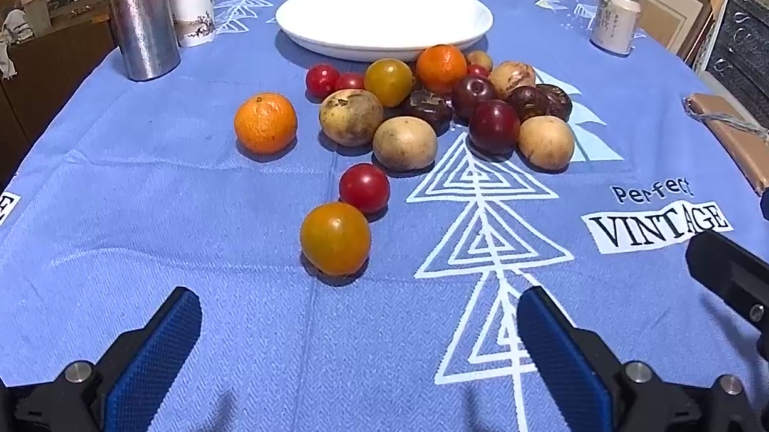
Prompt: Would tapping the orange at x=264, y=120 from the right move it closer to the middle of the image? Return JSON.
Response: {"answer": "no"}

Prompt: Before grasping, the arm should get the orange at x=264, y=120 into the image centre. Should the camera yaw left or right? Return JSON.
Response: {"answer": "left"}

